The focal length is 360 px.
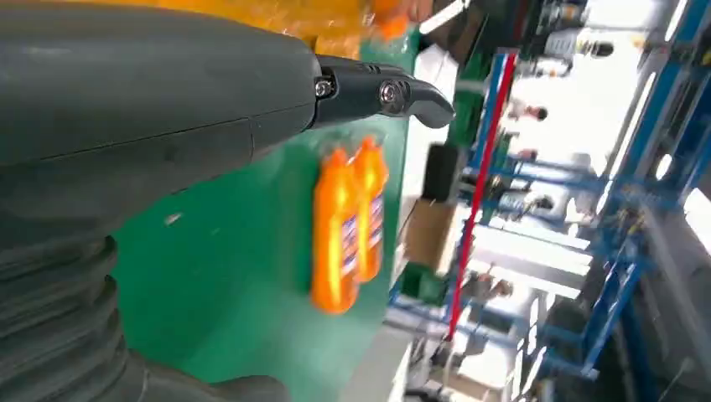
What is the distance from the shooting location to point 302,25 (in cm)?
43.9

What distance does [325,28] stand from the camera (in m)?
0.481

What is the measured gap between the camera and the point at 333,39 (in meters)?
0.502

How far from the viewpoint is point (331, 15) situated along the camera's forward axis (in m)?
0.484
